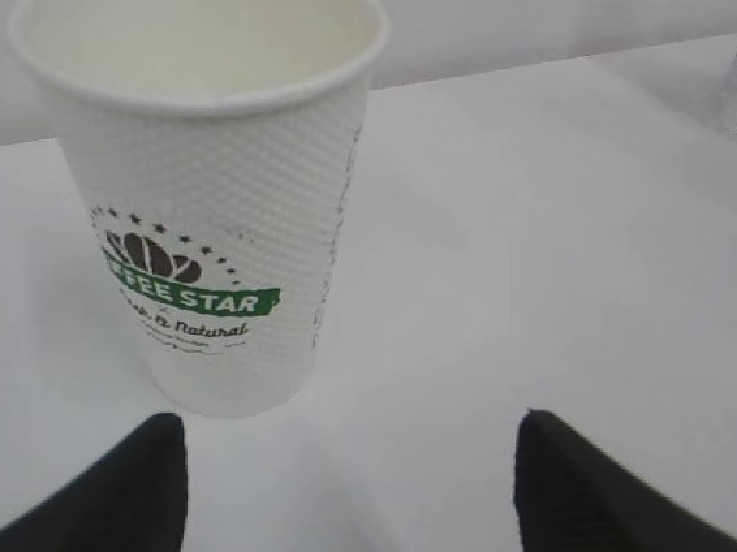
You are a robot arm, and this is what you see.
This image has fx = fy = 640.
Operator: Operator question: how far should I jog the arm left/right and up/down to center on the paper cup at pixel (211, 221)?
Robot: left 31 mm, up 37 mm
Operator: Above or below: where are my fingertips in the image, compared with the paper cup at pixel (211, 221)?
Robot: below
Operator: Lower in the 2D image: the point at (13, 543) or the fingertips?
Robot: the point at (13, 543)
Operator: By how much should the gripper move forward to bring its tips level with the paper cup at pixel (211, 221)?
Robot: roughly 35 mm
